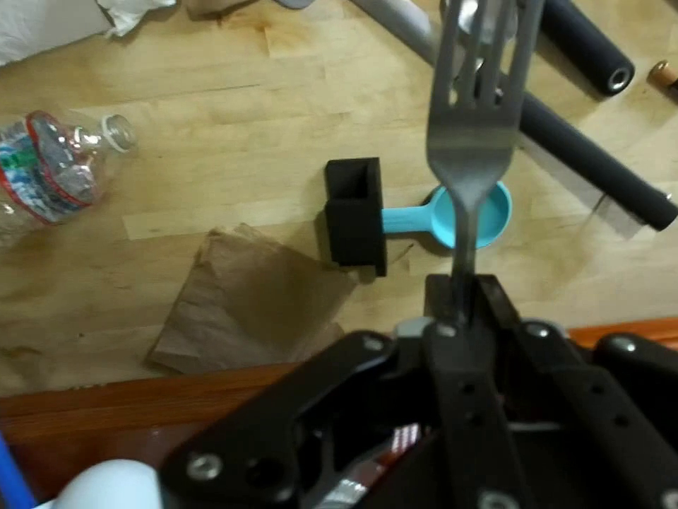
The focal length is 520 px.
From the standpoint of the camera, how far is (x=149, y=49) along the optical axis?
0.399 metres

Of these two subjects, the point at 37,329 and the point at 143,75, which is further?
the point at 37,329

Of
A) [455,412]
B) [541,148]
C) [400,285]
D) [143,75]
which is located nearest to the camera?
[455,412]

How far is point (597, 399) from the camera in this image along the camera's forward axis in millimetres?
92

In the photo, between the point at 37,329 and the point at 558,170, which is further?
the point at 37,329

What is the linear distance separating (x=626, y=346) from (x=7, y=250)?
1.670 feet

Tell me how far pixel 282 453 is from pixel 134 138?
0.377 m

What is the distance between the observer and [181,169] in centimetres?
44.4

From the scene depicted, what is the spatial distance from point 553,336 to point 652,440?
0.144ft

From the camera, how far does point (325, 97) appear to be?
1.375 feet

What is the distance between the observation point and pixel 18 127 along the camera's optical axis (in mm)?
395

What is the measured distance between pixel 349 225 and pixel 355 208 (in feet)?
0.054

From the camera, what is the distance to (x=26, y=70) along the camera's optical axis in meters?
0.403

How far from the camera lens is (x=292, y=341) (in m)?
0.523

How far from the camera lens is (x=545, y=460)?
86 mm

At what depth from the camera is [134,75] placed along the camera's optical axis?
0.407m

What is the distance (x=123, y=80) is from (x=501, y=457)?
416 mm

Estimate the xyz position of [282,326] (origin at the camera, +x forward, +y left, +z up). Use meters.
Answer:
(0.516, 0.056, -0.072)

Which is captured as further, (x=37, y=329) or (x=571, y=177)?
(x=37, y=329)

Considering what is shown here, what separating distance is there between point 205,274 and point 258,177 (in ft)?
0.360

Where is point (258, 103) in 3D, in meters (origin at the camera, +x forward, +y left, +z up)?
(0.420, 0.064, 0.121)

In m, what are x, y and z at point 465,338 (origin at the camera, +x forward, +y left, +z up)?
(0.125, -0.031, -0.021)

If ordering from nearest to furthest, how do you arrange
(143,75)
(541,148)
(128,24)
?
(128,24) → (143,75) → (541,148)
